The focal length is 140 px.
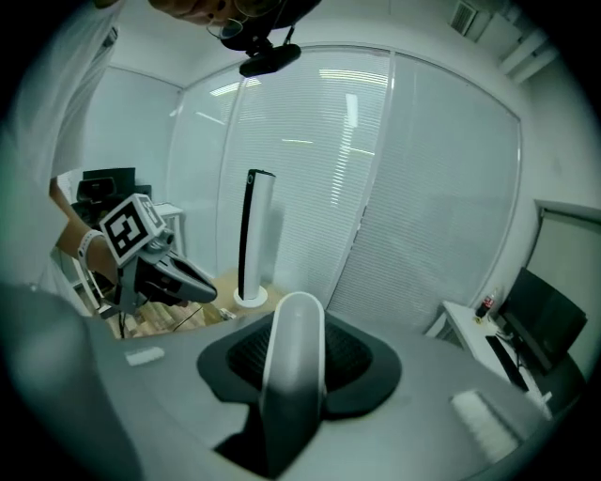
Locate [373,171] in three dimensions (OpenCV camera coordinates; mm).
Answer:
(424, -406, 729)

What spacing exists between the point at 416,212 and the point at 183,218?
221.5cm

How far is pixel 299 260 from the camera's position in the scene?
1.05 meters

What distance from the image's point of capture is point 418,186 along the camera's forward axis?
66.0cm

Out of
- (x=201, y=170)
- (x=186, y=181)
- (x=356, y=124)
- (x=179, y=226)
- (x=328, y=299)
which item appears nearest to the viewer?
(x=356, y=124)

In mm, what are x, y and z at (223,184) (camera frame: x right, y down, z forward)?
(-670, -488, 1095)

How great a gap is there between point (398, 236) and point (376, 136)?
2.023 feet

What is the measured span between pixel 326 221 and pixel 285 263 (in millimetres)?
453

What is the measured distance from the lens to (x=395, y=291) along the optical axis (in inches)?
33.67

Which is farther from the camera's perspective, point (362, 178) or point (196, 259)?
point (196, 259)

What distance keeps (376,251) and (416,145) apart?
70.2 centimetres

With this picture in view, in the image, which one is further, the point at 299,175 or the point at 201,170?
the point at 201,170

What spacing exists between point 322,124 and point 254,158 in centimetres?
53.3

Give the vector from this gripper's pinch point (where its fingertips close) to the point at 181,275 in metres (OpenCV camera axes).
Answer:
(-0.172, -0.001, 0.068)

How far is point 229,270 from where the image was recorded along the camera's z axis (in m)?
1.21

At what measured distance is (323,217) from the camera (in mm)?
910

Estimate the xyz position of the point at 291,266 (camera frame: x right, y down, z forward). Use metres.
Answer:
(-0.068, 0.196, 1.081)

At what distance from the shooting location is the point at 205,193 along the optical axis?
1.19m

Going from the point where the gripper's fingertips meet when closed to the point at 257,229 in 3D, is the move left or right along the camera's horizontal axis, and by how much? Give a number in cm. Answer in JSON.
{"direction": "left", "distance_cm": 22.9}

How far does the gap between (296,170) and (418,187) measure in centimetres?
76.5

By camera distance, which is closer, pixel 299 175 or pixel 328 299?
pixel 299 175

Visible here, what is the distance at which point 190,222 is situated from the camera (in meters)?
1.38

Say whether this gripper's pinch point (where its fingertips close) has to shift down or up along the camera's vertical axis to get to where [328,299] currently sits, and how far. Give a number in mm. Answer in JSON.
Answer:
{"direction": "down", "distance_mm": 389}

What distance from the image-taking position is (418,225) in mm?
713

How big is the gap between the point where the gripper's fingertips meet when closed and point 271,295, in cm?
103.0

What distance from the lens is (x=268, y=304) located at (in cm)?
95.0

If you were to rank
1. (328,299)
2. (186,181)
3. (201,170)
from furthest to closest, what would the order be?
(186,181), (201,170), (328,299)
